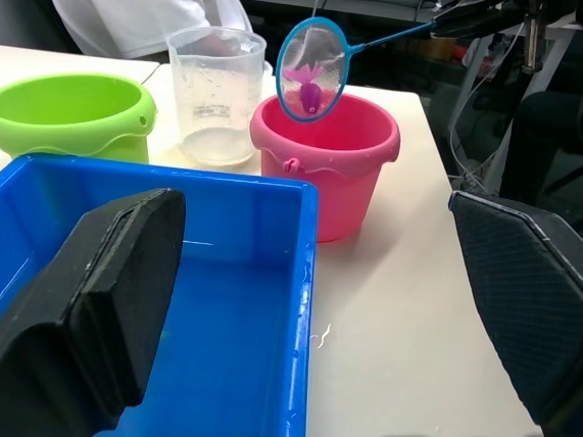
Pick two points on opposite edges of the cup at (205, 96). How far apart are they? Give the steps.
Real span ≈ 8.2 cm
Edge pixels: (175, 96), (260, 96)
Span in the image = 260 - 175 = 85 px
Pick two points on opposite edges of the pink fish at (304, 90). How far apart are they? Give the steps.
Real span ≈ 3.4 cm
Edge pixels: (302, 66), (306, 112)
Span in the image = √((306 - 302)² + (112 - 66)²) = 46 px
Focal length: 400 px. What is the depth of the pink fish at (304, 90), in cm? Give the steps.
Depth = focal length · real span / span in the image = 400 · 3.4 / 46 = 29.6 cm
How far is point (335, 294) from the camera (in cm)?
28.8
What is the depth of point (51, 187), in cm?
26.1
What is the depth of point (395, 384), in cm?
23.5
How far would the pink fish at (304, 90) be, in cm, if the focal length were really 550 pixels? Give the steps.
Depth = focal length · real span / span in the image = 550 · 3.4 / 46 = 40.7 cm
